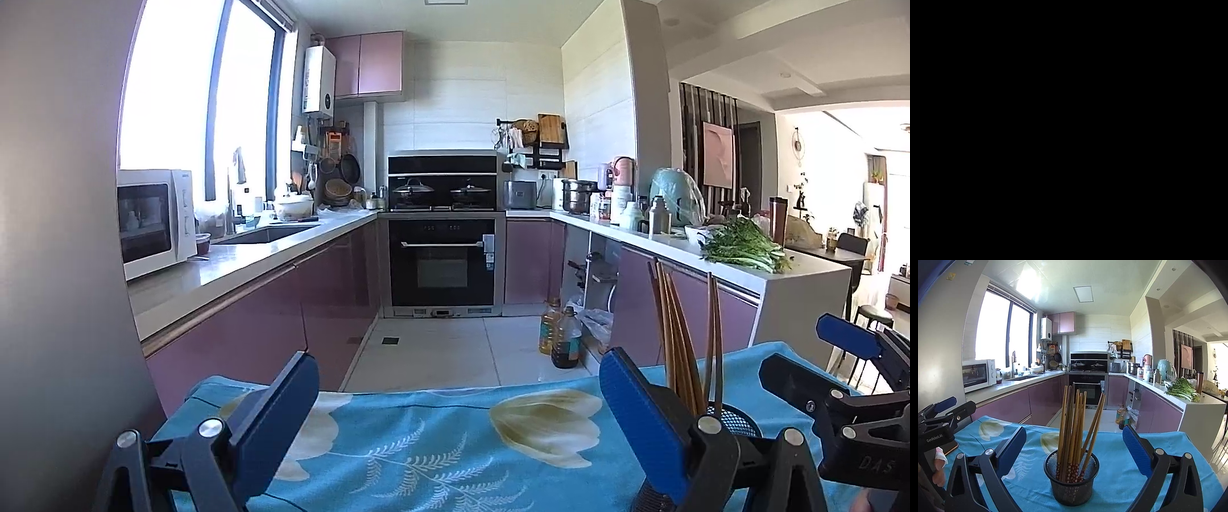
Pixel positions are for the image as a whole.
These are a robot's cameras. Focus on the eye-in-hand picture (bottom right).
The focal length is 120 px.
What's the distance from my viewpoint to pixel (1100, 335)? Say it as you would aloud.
Two hundred sixty-six centimetres.
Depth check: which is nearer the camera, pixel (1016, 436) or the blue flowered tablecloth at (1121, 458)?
Pixel (1016, 436).
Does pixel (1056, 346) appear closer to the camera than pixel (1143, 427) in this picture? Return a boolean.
False
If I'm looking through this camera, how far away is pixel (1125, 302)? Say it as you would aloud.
One hundred seventy centimetres.
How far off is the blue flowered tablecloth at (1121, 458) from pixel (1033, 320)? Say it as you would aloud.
Two hundred seventy-nine centimetres.
